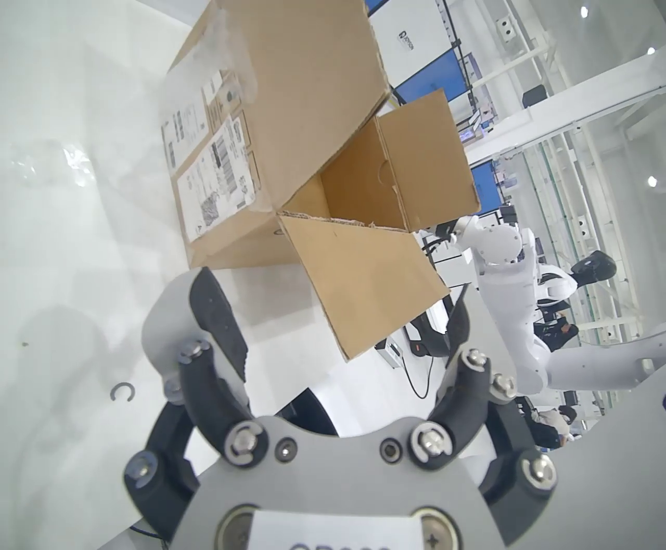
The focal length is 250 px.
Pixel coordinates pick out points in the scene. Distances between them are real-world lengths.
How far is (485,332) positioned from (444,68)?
4.741 m

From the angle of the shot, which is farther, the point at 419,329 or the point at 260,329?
the point at 419,329

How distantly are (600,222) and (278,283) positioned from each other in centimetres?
732.2

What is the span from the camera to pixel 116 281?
22.7cm

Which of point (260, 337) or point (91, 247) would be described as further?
point (260, 337)

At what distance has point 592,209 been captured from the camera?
16.215 ft

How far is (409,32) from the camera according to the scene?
9.001 ft

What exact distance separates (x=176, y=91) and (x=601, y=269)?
7.337ft

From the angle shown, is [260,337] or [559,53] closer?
[260,337]

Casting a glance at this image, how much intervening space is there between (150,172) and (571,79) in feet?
21.612

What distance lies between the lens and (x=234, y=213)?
21.8cm

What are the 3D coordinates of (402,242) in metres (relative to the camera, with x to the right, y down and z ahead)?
(0.092, -0.047, 0.360)

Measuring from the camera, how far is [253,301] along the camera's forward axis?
0.339 metres

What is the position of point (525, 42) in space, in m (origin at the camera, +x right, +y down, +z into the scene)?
(3.451, -4.333, 4.135)

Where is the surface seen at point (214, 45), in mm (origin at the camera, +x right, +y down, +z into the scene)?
(-113, -208, 210)

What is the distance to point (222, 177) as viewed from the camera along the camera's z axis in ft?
0.733

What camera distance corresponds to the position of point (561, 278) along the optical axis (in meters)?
1.516

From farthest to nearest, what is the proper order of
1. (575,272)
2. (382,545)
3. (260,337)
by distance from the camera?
1. (575,272)
2. (260,337)
3. (382,545)

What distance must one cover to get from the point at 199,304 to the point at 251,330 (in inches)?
9.94

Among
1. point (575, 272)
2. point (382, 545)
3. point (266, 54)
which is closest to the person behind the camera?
point (382, 545)

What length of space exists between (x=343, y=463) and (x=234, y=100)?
0.838 ft

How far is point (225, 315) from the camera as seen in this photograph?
104 mm

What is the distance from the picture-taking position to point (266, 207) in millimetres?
192
